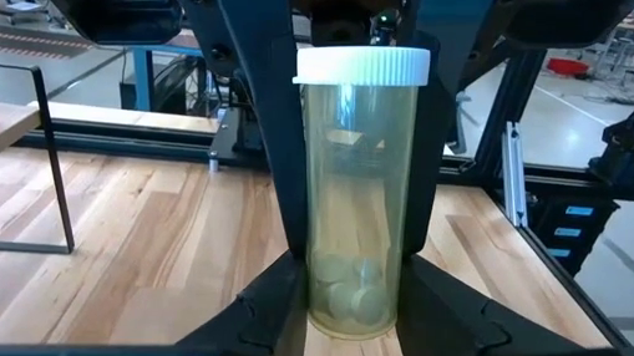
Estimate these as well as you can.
1. What's the end-to-end length of the cap?
Looks like 2.6 centimeters.
2. Compute the depth of the cap in camera coordinates.
The depth is 7.5 centimeters.
3. What depth would a depth sensor at the camera report for the yellow-green medicine bottle?
The camera is 8.5 centimeters from the yellow-green medicine bottle.
